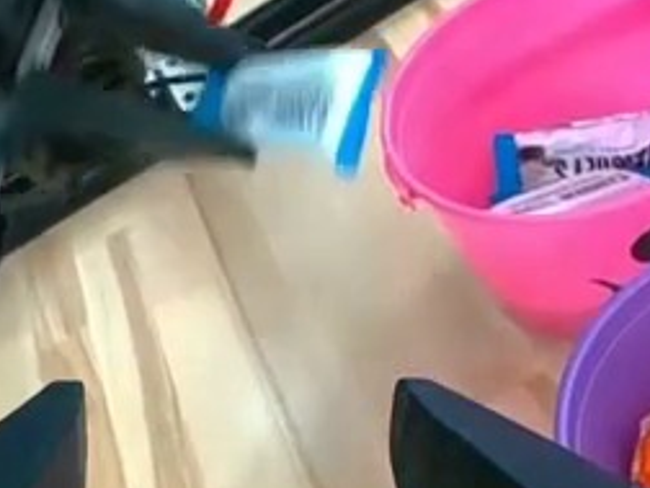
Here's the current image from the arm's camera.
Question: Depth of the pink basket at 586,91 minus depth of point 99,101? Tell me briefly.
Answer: The pink basket at 586,91 is more remote from the camera than point 99,101 by 18.4 centimetres.

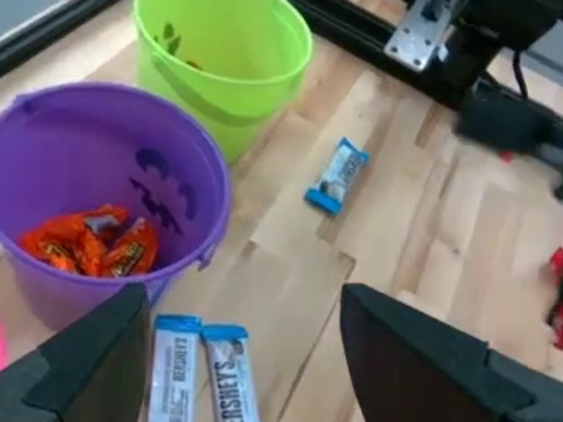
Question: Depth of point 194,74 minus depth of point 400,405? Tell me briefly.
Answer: Point 194,74 is more remote from the camera than point 400,405 by 27.6 centimetres.

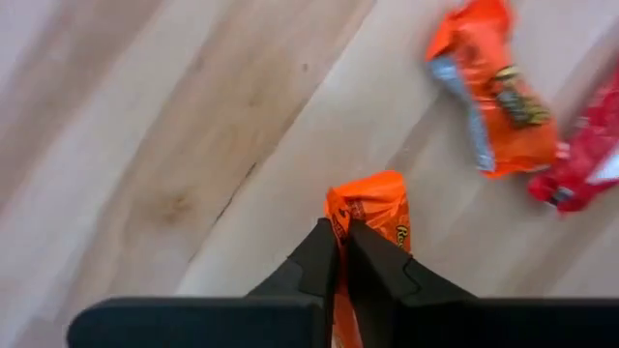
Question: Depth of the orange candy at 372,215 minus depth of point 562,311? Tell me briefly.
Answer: The orange candy at 372,215 is more remote from the camera than point 562,311 by 6.9 centimetres.

